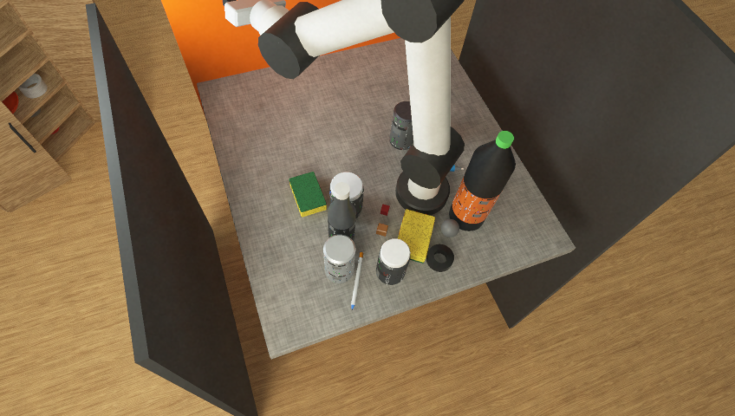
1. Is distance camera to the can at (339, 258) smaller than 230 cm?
Yes
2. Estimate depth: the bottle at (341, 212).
It's about 95.5 cm away.
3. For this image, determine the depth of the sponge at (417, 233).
I'd say 109.7 cm.
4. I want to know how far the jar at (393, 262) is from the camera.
Looks like 96.7 cm.
